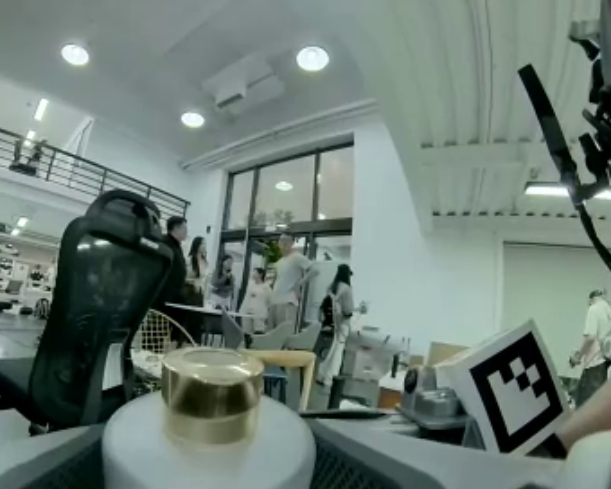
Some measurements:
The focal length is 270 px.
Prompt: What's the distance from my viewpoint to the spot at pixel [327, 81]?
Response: Looking through the camera, the spot at pixel [327, 81] is about 521.6 centimetres away.

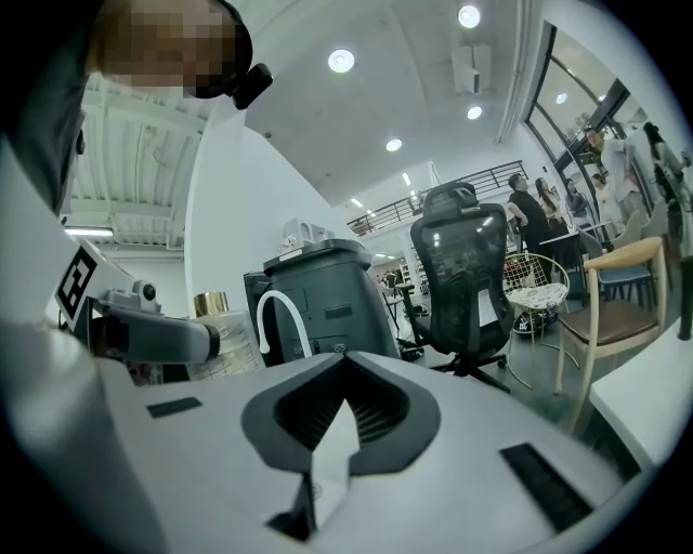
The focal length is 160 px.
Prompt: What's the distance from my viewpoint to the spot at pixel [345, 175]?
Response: Looking through the camera, the spot at pixel [345, 175] is about 526.0 centimetres away.

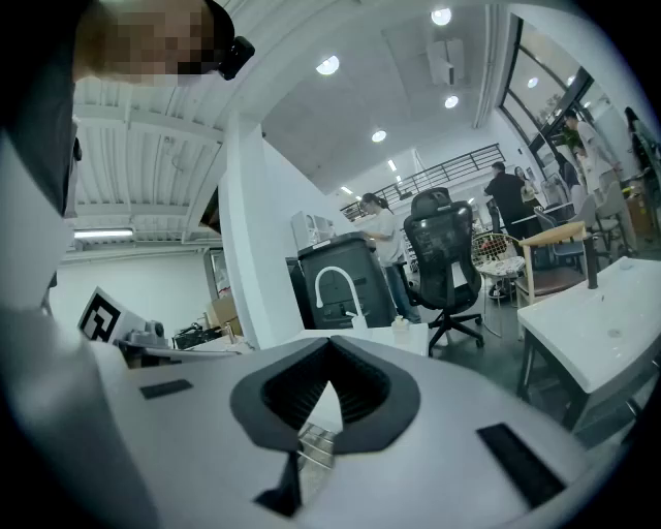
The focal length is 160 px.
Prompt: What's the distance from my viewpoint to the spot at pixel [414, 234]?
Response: Looking through the camera, the spot at pixel [414, 234] is about 89.2 centimetres away.

